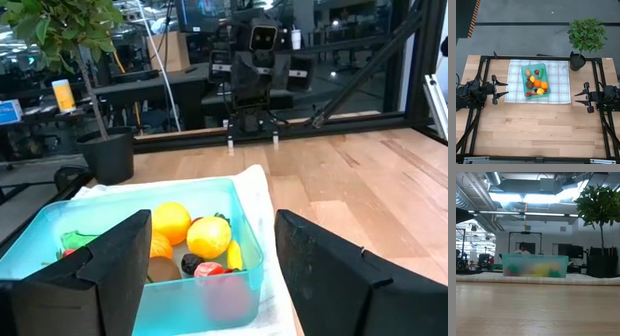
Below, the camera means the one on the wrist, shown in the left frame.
[INFO] the lemon at x=207, y=236 along-axis offset from the gripper tips: 187 millimetres.
[INFO] the lemon at x=207, y=236 up/down from approach axis (gripper frame): 123 millimetres down.
